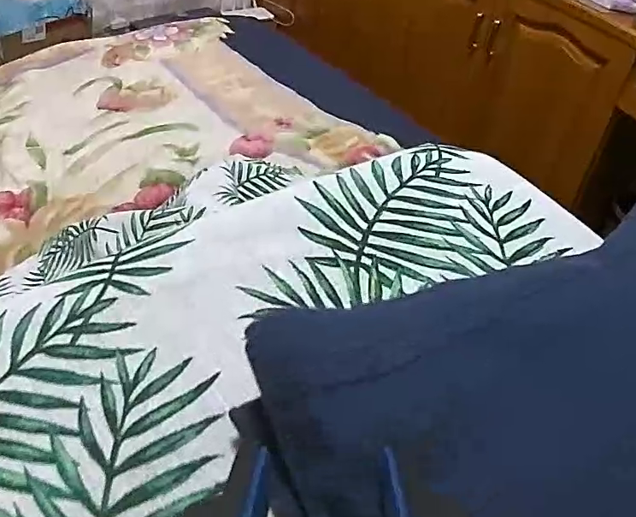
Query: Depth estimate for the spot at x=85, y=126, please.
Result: 833 millimetres
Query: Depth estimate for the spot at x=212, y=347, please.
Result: 190 millimetres
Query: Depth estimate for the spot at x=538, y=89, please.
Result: 1167 millimetres
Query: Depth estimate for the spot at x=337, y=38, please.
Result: 1716 millimetres
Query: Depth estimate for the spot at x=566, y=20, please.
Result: 1029 millimetres
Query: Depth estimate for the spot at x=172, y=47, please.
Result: 1093 millimetres
